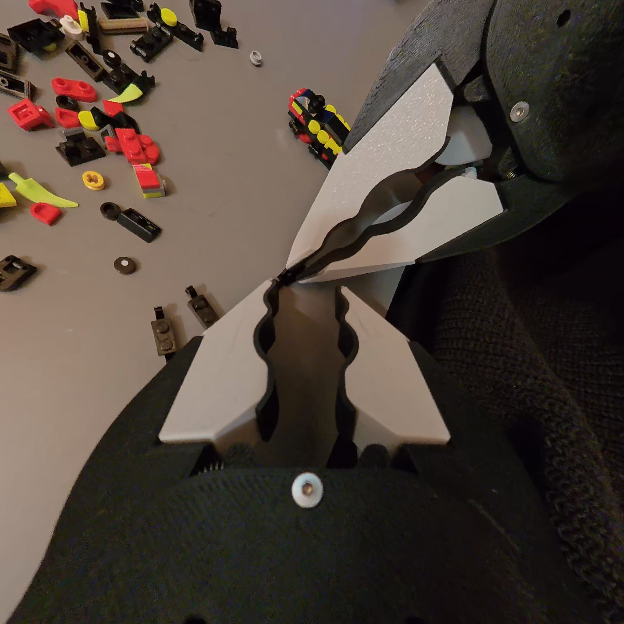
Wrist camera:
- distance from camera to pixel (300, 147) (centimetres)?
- 18.8 centimetres
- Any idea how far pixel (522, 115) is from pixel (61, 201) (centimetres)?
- 18.6 centimetres
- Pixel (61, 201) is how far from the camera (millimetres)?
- 114 millimetres
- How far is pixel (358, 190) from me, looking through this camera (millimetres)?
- 117 millimetres
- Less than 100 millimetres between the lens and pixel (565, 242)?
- No
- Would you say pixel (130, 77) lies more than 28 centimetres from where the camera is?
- No
